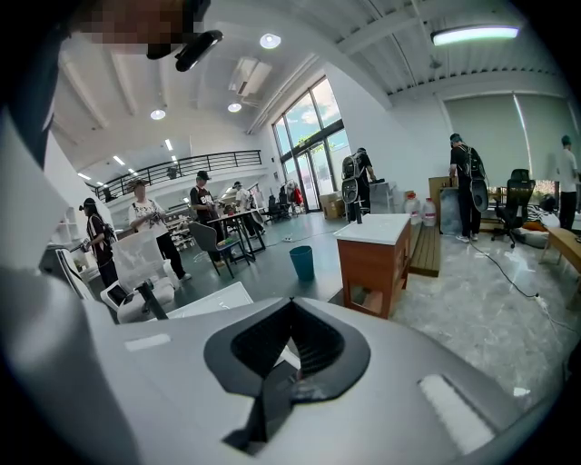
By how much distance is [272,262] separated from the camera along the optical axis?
5.978 ft

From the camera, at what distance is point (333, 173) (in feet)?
12.871

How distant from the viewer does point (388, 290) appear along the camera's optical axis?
27.76 inches

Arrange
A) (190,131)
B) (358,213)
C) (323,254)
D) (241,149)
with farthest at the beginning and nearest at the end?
(241,149) > (190,131) > (323,254) > (358,213)

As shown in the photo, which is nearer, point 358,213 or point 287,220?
point 358,213

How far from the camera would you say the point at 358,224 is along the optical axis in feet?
3.269

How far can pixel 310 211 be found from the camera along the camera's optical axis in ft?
17.463

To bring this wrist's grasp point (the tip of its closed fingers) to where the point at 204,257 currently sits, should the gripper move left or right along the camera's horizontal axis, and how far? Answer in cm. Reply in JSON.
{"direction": "left", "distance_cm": 197.6}

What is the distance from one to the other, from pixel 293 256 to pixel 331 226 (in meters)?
1.854

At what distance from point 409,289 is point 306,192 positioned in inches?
182.24

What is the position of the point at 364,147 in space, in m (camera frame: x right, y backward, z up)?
(1.649, -2.706, 1.921)

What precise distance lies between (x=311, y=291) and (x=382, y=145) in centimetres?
321.2

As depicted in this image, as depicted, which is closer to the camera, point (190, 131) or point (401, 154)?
point (401, 154)

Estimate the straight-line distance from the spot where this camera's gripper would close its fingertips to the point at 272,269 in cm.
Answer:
159.1

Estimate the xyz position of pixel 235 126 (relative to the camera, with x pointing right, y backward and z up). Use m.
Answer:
(-2.682, -5.208, 4.800)

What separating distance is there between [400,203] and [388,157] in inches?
40.26

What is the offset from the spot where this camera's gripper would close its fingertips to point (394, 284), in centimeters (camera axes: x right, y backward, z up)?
(63.4, -60.3, -28.6)

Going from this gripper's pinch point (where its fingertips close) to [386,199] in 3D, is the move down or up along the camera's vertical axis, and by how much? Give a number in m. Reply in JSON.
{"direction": "up", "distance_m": 0.657}

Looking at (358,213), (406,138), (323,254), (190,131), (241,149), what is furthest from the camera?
(241,149)

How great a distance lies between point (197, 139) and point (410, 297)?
7577 millimetres

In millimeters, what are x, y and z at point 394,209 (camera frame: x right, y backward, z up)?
(2195, -2583, 454)

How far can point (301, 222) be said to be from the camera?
388.3 cm

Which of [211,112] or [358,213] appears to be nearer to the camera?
[358,213]

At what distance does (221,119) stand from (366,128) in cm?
595.0

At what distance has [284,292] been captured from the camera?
1.141m

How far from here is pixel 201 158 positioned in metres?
4.747

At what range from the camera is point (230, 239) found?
1.768 metres
